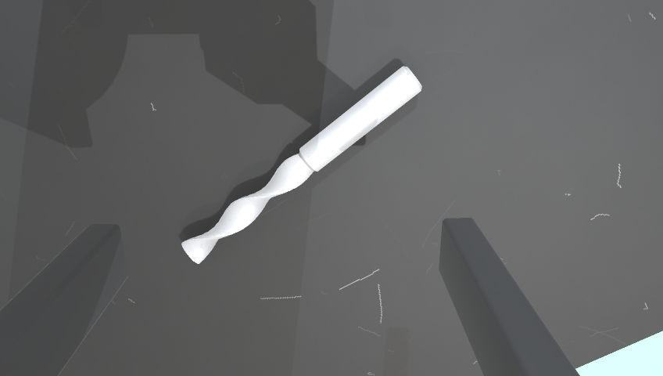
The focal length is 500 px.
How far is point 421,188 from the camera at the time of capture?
0.218 meters

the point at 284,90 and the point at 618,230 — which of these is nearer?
the point at 284,90

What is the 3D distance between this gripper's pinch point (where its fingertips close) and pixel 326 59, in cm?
8.8

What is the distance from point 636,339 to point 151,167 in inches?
9.62

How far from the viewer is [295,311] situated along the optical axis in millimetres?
239

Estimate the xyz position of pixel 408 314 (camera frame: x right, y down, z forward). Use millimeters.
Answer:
(37, 61, 239)

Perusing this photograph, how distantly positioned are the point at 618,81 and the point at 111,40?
20.5 centimetres

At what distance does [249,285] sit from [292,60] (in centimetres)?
10.6

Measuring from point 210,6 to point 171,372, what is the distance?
0.581 ft

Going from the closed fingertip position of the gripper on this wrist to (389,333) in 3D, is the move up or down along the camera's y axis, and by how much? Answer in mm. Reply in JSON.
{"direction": "down", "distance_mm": 54}

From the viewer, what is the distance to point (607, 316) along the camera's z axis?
239 mm

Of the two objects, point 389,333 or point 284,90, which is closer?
point 284,90

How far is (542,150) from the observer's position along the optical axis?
21.2 cm

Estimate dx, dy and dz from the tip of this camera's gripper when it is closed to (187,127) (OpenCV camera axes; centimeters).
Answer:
(-4.7, -4.3, 6.2)

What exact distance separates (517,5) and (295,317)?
0.551 feet

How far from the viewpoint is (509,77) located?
0.202 meters

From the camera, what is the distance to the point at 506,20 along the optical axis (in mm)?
195

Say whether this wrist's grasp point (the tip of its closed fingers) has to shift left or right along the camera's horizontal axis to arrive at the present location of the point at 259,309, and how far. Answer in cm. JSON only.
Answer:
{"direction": "left", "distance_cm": 2.0}

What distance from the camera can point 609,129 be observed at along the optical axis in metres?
0.209

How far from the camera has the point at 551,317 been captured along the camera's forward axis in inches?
9.44

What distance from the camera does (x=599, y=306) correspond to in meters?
0.238

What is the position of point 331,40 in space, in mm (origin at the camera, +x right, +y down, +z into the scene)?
(0, -59, 197)

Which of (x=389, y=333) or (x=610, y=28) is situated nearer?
(x=610, y=28)

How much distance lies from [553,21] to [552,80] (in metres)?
0.023

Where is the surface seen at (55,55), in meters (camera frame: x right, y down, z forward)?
(-0.111, -0.053, 0.200)
